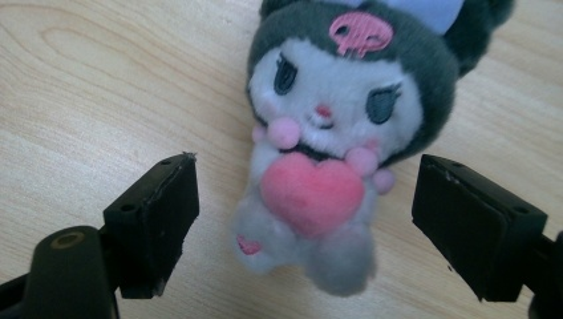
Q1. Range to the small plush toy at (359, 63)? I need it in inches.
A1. 3.3 in.

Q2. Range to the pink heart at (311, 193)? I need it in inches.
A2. 3.3 in.

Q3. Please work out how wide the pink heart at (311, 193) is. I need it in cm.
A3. Probably around 2.8 cm.

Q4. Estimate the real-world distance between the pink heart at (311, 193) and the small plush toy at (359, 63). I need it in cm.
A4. I get 4.0 cm.

